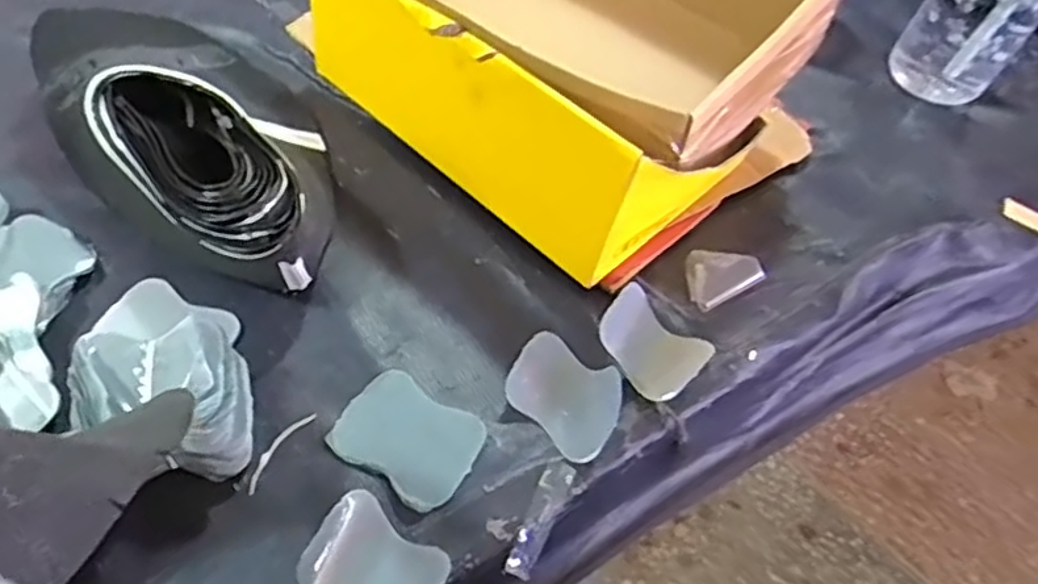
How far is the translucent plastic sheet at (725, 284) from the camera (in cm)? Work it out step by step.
Opposite edges: (685, 275), (765, 275)
Real size: about 5.3 cm
Apparent size = 765 - 685 = 80 px
Focal length: about 770 px
Distance from the camera = focal length * real size / apparent size = 770 * 5.3 / 80 = 51.0 cm
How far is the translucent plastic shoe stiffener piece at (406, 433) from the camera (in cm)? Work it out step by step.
Opposite edges: (351, 399), (464, 479)
Real size: about 8.0 cm
Apparent size = sqrt((464 - 351)^2 + (479 - 399)^2) = 138 px
Distance from the camera = focal length * real size / apparent size = 770 * 8.0 / 138 = 44.6 cm
